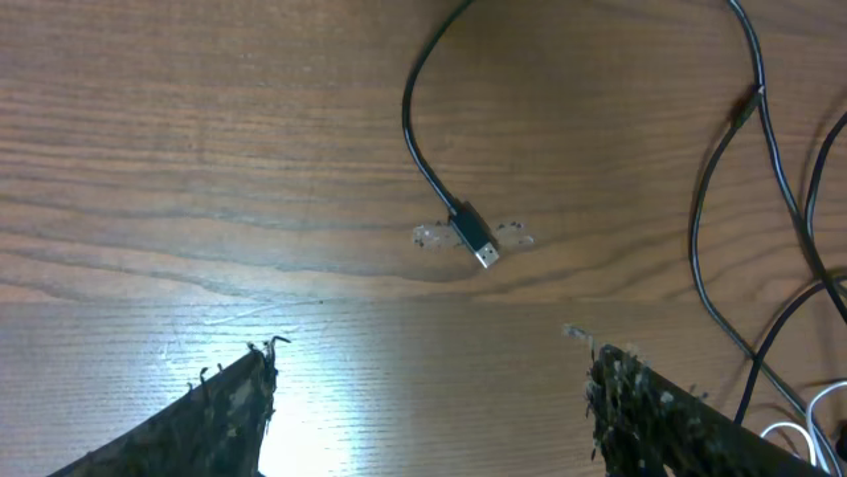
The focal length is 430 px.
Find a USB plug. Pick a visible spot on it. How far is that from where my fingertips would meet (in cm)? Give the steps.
Where the fingertips would meet: pixel (418, 394), depth ≈ 9.5 cm
USB plug: pixel (469, 225), depth ≈ 27.6 cm
Forward = object depth − fingertip depth = 27.6 − 9.5 = 18.1 cm
Right of the fingertips ≈ 3.2 cm
Down from the fingertips ≈ -4.1 cm
Distance = √(forward² + right² + down²) = √(18.1² + 3.2² + (-4.1)²) = 18.8 cm
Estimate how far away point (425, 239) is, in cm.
27.9
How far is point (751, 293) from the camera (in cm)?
32.4
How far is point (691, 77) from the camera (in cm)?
29.1
